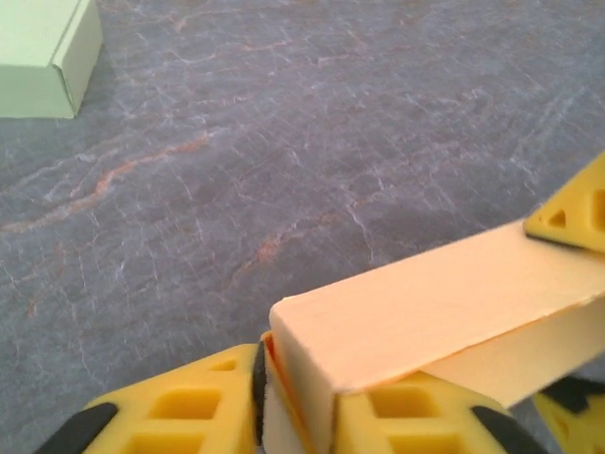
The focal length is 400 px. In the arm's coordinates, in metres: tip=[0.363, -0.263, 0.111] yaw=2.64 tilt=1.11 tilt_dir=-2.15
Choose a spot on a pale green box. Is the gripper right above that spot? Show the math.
Pale green box: at (37, 39)
Where the gripper would land: (292, 364)
Gap right in the image: about -0.164 m
Gap up in the image: about 0.226 m
Image right, in the arm's axes = (cos(yaw), sin(yaw)) = (cos(2.64), sin(2.64)) = (-0.877, 0.481)
Image up, in the arm's axes = (-sin(yaw), cos(yaw)) = (-0.481, -0.877)
Move = gap right * image right + gap up * image up = -0.164 * (-0.877, 0.481) + 0.226 * (-0.481, -0.877) = (0.035, -0.277) m
Target = tip + move = (0.363, -0.263) + (0.035, -0.277) = (0.398, -0.540) m
Distance to move = sqrt(0.035^2 + (-0.277)^2) = 0.279 m
Lined up (within 0.02 m)? 0.279 >= 0.02, so no
